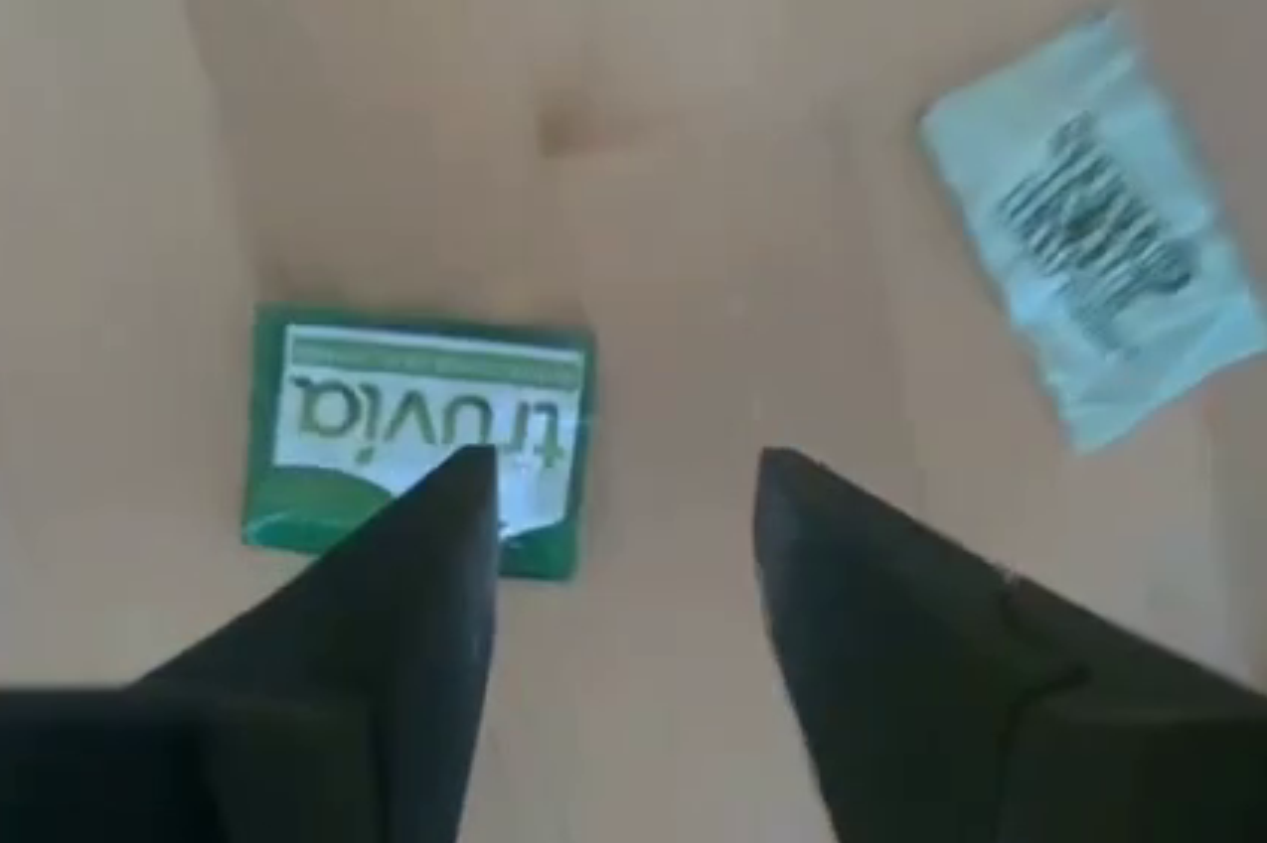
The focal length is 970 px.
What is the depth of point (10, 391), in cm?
14.6
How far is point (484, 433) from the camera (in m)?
0.146
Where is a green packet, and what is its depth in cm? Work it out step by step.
Position in the image: (386, 391)
Edges: (251, 427), (584, 457)
Size in the image = sqrt((584 - 251)**2 + (457 - 427)**2) = 334 px
True size ~ 5.1 cm
Distance = focal length * true size / size in the image = 970 * 5.1 / 334 = 14.8 cm
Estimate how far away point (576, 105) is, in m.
0.143
